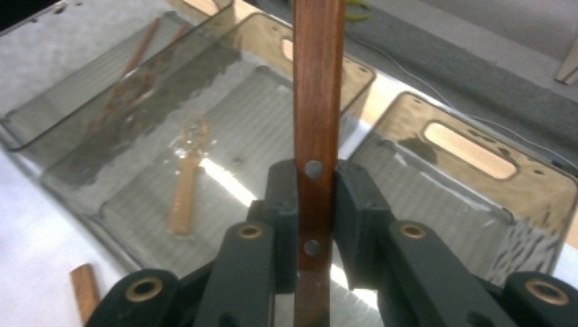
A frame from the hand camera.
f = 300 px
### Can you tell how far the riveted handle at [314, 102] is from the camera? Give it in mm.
77mm.

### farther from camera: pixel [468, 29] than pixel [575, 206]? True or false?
True.

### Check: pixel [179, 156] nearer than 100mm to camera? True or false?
False.

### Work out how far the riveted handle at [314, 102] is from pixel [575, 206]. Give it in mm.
252mm.

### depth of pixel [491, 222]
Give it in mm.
288mm.

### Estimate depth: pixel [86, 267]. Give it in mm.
260mm.

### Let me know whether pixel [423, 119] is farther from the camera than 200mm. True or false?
True.

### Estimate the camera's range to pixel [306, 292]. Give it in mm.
92mm.

